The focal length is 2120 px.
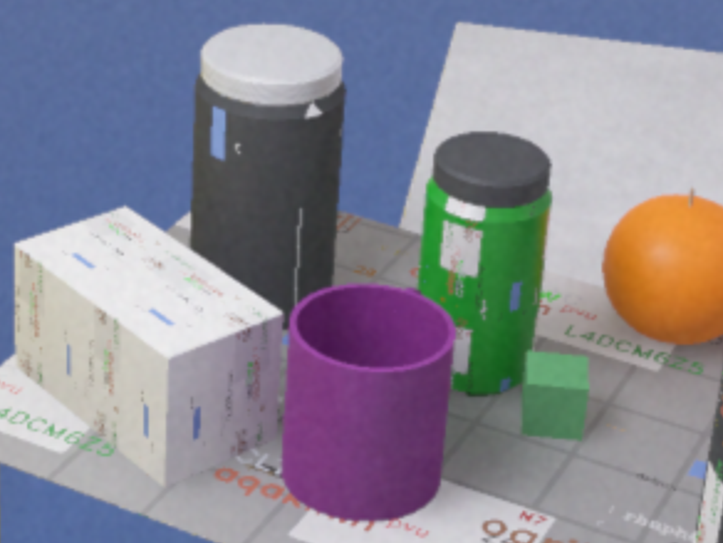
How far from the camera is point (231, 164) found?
1072 mm

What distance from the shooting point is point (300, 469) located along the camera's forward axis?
0.99 meters

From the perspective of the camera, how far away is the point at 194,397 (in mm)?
986

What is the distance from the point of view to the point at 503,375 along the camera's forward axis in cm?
107.5

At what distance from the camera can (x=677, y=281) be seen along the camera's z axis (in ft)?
3.60

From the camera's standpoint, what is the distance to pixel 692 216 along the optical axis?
1.11 meters
